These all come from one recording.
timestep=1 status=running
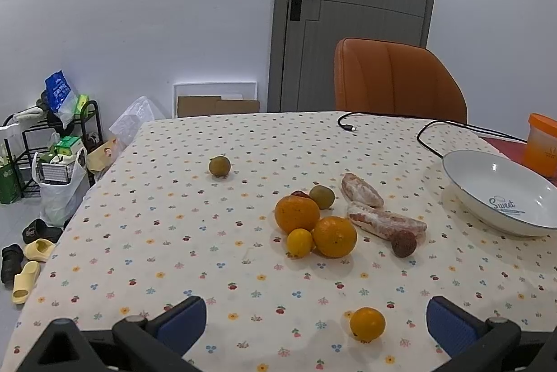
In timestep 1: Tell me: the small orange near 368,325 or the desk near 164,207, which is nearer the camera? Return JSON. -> {"result": "small orange"}
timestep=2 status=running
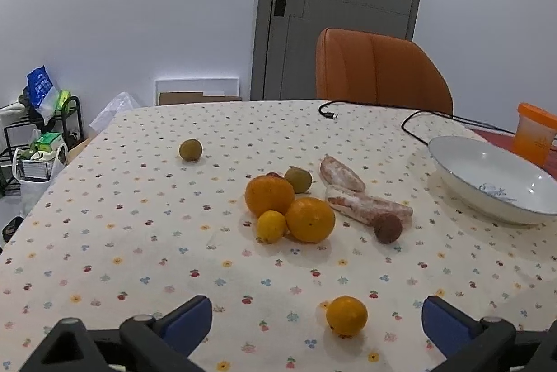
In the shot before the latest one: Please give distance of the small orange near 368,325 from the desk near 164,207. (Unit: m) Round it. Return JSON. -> {"result_m": 0.26}
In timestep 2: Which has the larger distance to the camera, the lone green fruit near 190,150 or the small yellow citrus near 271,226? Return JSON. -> {"result": "lone green fruit"}
